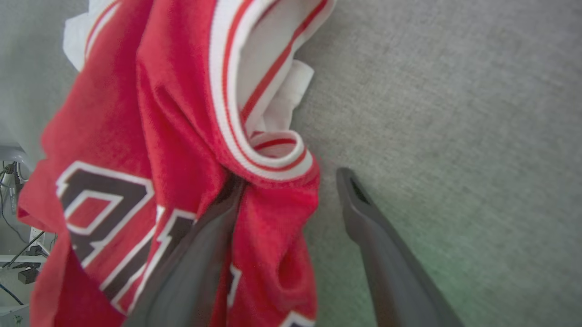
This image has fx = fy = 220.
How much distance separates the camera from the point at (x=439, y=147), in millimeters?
80 mm, roughly.

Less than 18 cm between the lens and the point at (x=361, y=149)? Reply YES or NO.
YES

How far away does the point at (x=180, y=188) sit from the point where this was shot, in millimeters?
Roughly 76 mm from the viewpoint.

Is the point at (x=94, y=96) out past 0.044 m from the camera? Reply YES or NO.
YES

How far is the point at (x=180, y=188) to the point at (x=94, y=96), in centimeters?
It's about 4 cm.

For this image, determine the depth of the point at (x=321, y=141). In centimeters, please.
Depth: 9 cm.

